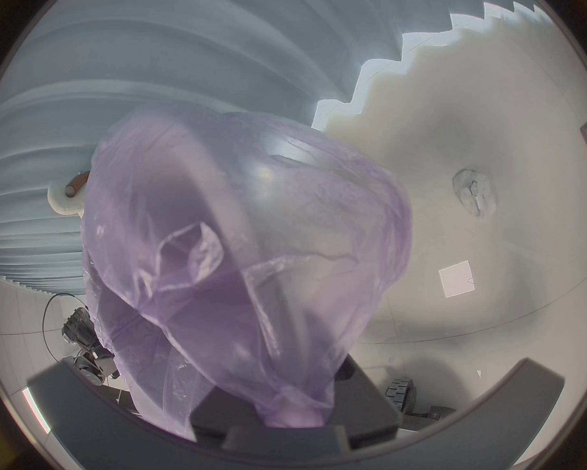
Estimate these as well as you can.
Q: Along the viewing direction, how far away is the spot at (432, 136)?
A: 28.4 centimeters
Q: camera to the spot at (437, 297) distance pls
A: 31.4 centimeters
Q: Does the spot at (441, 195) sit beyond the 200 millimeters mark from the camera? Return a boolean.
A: true
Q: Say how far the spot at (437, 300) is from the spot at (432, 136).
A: 39.5 centimeters
